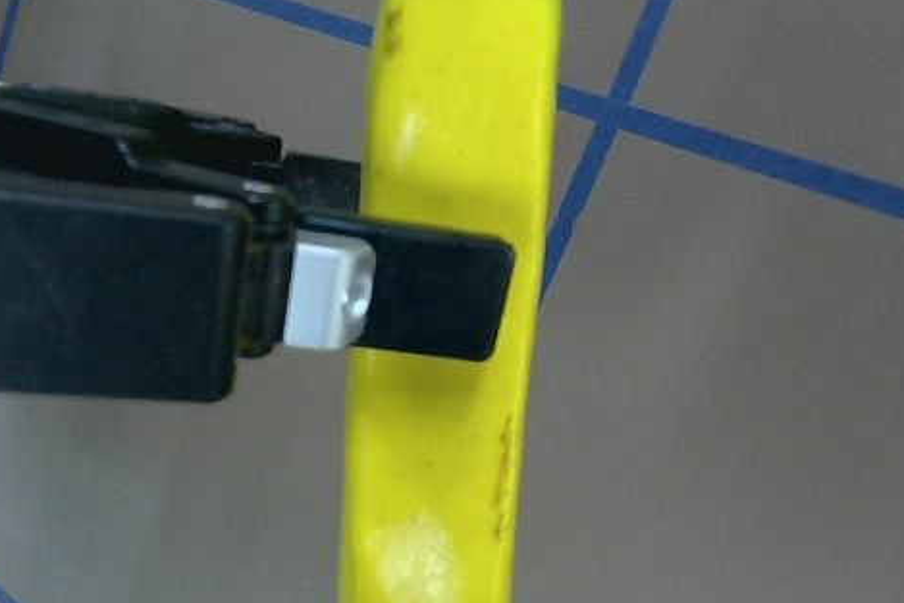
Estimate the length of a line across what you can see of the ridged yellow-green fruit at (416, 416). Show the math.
Real size ≈ 2.9 cm
Edge pixels: (350, 412), (523, 424)
Apparent size = √((523 - 350)² + (424 - 412)²) = 173 px
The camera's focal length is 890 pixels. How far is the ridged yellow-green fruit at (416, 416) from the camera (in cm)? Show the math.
Depth = focal length · real size / apparent size = 890 · 2.9 / 173 = 14.9 cm
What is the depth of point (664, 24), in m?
0.36
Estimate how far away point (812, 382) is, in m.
0.34
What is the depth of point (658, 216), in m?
0.36
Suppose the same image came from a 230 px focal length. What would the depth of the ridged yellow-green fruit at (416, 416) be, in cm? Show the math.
Depth = focal length · real size / apparent size = 230 · 2.9 / 173 = 3.9 cm
